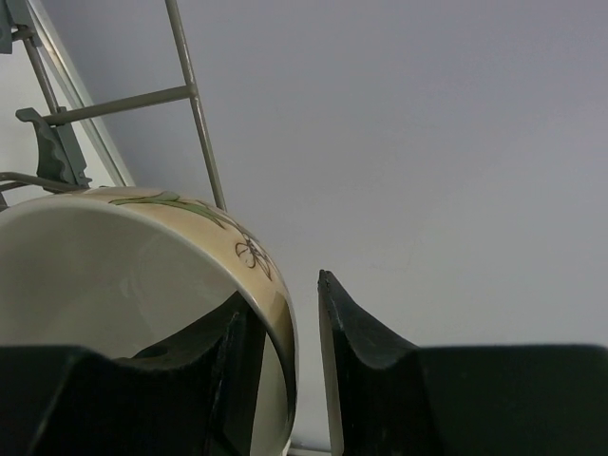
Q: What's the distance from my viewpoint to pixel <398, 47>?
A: 26.4 centimetres
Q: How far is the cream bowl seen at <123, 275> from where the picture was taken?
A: 15.8 centimetres
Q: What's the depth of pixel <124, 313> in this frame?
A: 16.1 centimetres
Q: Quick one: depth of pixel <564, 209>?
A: 30.1 centimetres
